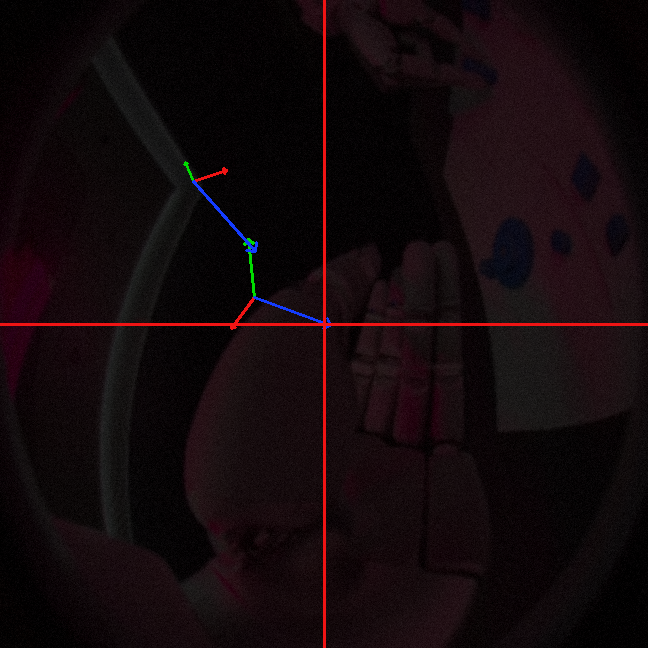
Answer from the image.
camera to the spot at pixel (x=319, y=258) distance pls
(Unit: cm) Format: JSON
{"answer_cm": 74.3}
